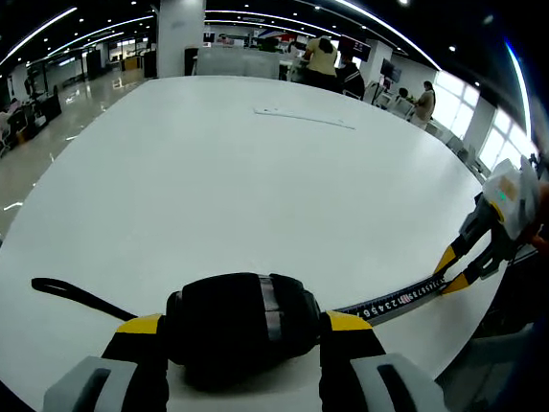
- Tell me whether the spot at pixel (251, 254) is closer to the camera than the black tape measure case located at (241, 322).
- No.
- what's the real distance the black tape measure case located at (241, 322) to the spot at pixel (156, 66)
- 5486 mm.
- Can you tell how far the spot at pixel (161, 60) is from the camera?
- 3339 mm.
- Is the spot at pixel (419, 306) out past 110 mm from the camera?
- Yes.
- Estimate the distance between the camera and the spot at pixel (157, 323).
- 77 mm.
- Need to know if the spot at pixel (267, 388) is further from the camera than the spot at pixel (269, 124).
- No.
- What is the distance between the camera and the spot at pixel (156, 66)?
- 3391 mm.
